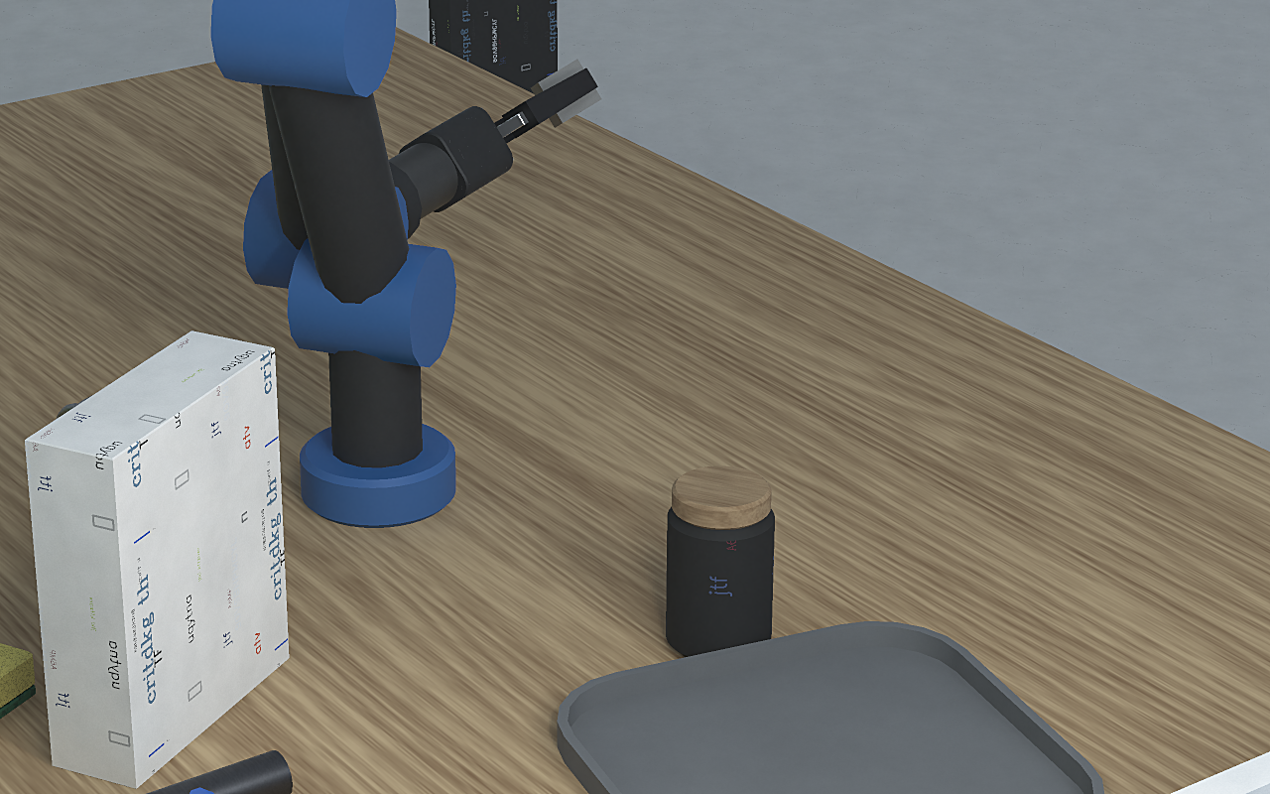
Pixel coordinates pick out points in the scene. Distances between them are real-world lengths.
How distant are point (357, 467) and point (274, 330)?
12.61 inches

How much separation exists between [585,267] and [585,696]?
689 millimetres

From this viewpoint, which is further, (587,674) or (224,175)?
(224,175)

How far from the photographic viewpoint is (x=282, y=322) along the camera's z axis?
90.36 inches

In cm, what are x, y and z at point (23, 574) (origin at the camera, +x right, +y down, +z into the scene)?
(-38.6, 11.2, 192.7)

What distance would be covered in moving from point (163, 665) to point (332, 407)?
332mm

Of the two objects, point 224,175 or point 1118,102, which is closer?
point 224,175

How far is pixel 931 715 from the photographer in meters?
1.770

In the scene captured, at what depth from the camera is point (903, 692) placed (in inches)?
70.62

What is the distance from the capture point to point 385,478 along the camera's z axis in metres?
1.975

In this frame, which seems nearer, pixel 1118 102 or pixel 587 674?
pixel 587 674

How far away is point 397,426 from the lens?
6.501 ft

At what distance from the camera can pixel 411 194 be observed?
2.059m

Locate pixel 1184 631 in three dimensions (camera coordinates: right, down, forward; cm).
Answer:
(33.6, 14.4, 186.9)

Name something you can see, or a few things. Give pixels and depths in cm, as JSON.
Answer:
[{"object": "box", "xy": [159, 555], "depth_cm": 167.2}]

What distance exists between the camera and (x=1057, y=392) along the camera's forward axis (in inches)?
86.16

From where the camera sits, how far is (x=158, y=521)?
166.5 cm

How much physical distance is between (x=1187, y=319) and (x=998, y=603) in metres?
2.128
